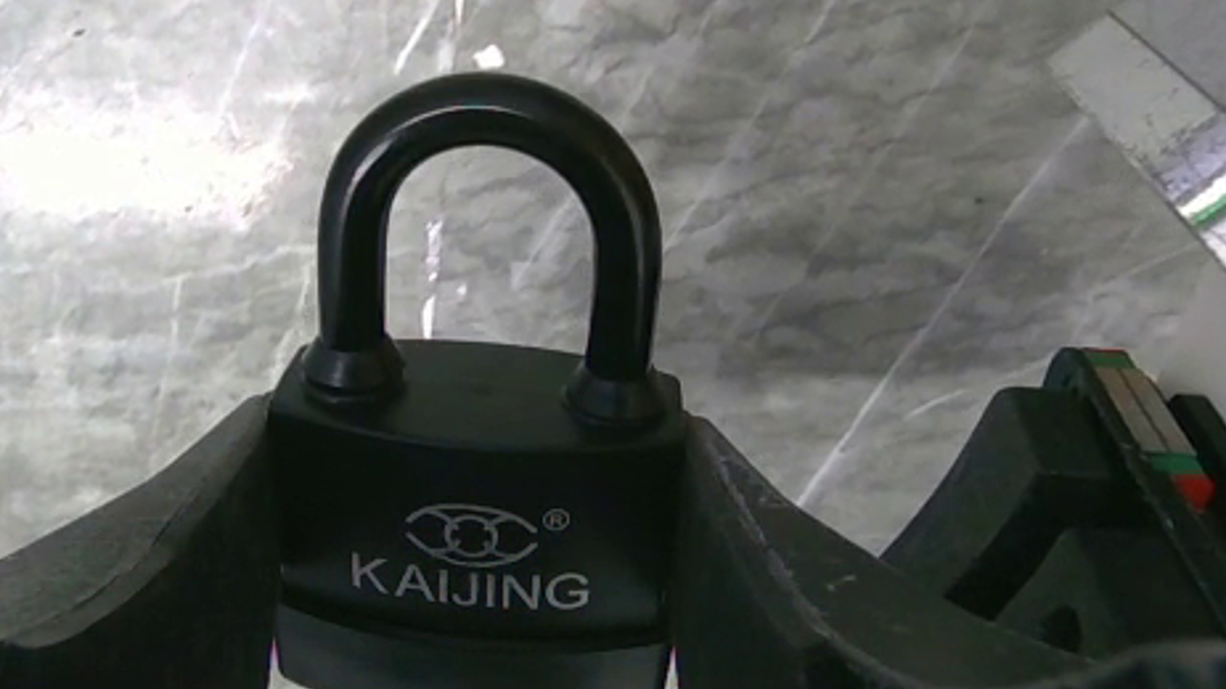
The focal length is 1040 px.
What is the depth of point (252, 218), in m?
0.267
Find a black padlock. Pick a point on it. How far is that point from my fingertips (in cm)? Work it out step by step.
Where the fingertips would meet: pixel (492, 435), depth ≈ 14.9 cm
Black padlock: pixel (475, 491), depth ≈ 12.5 cm
Forward = object depth − fingertip depth = 12.5 − 14.9 = -2.4 cm
Right of the fingertips ≈ -0.1 cm
Down from the fingertips ≈ 0.4 cm
Total distance = √(forward² + right² + down²) = √((-2.4)² + (-0.1)² + 0.4²) = 2.4 cm
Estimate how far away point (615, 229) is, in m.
0.120
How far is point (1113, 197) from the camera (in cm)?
27.1
